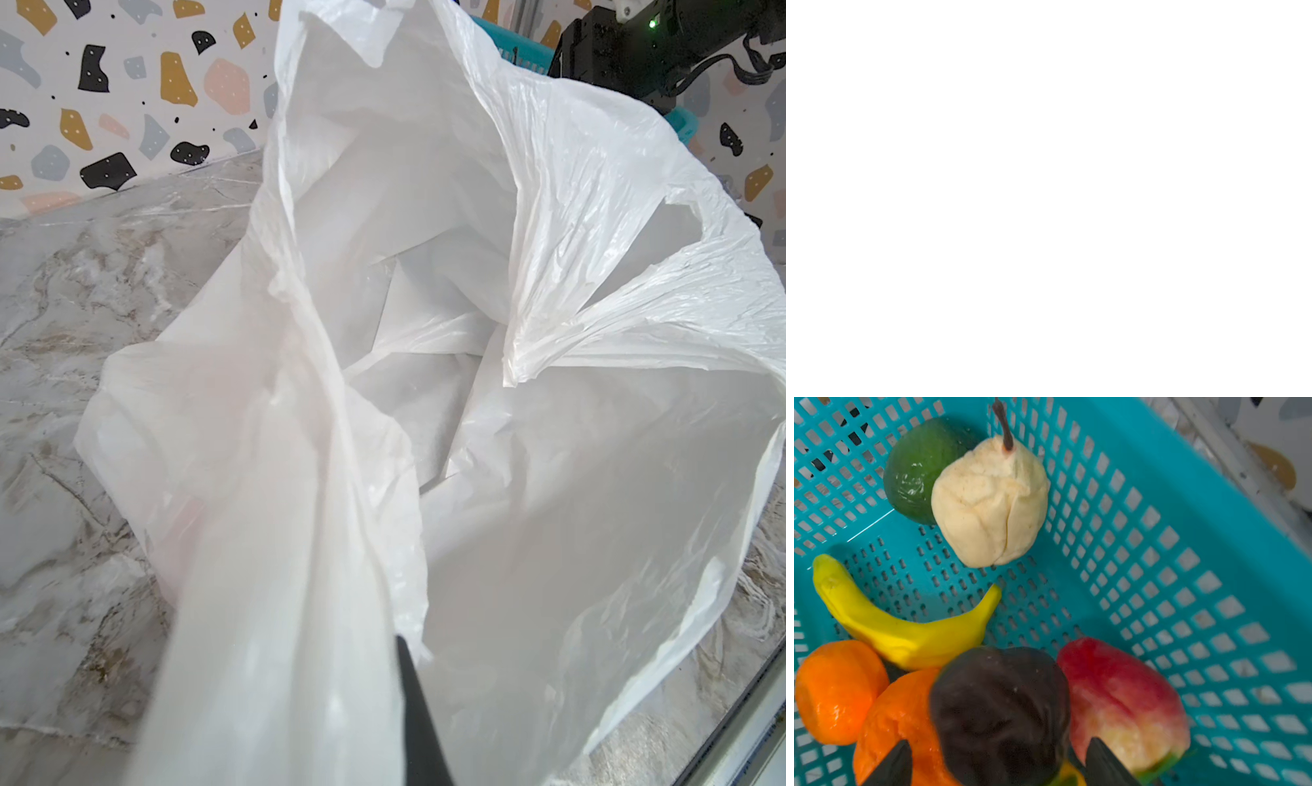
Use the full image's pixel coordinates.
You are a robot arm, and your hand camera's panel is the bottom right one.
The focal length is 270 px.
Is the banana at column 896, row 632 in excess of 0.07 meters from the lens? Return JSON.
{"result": true}
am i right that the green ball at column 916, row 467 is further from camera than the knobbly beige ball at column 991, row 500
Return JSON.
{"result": true}
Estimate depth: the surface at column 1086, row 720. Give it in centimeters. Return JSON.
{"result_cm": 13.1}
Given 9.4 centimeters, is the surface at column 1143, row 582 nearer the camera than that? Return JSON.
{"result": false}
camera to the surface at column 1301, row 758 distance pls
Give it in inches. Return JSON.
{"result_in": 4.6}
